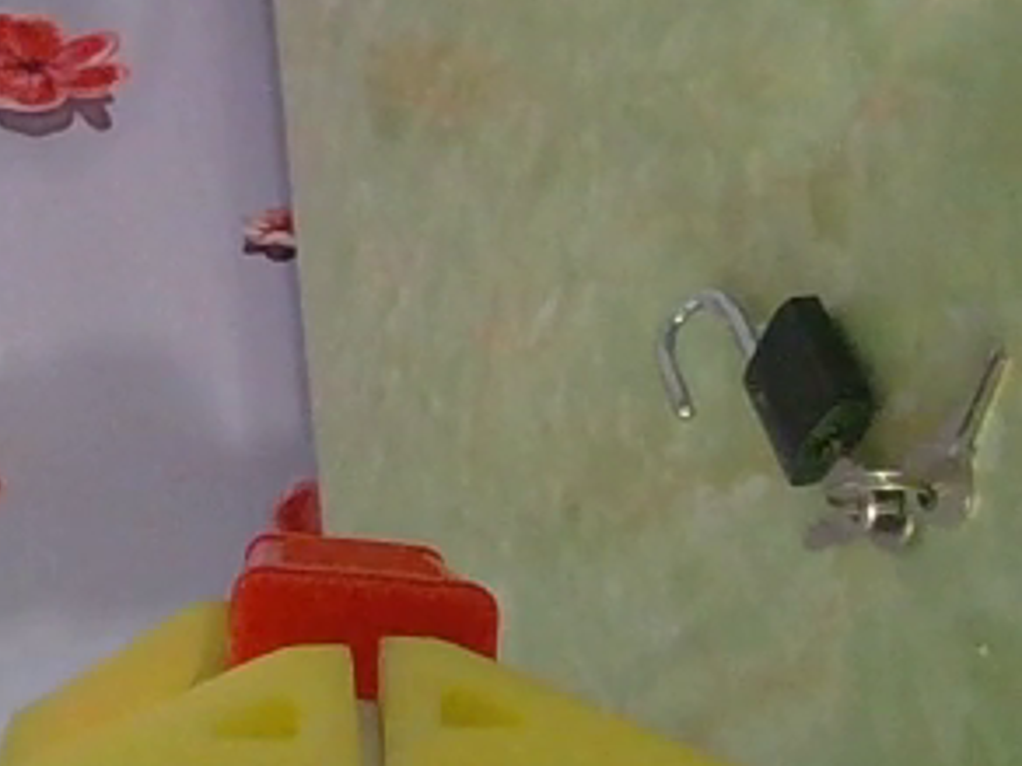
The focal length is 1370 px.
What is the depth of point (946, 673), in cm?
26.1
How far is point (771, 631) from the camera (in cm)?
31.8
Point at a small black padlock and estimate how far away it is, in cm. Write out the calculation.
Location: (806, 389)
Edges: (774, 315), (840, 454)
Size in the image = sqrt((840 - 774)^2 + (454 - 315)^2) = 154 px
True size ≈ 3.2 cm
Distance = focal length * true size / size in the image = 1370 * 3.2 / 154 = 28.5 cm
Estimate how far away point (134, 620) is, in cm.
74.5
